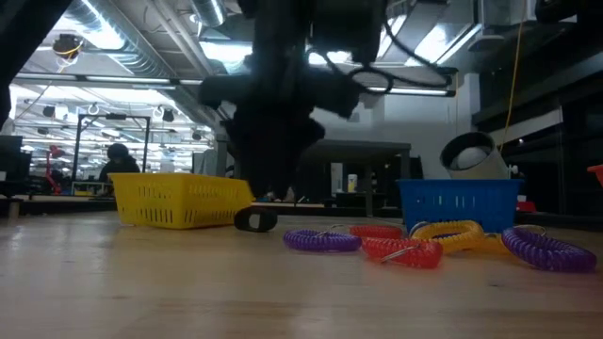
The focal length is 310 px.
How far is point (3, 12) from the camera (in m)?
0.36
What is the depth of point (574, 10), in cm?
35.5
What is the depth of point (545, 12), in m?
0.37
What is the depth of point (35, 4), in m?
0.36
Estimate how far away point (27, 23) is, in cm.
36.5
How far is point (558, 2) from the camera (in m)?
0.36
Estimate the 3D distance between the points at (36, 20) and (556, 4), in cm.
61.7
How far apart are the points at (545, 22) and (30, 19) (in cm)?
62.2
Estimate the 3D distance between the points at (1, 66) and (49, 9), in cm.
8.9
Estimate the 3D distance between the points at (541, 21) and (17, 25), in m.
0.63
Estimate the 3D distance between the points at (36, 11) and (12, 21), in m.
0.03
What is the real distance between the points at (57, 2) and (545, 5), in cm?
59.1
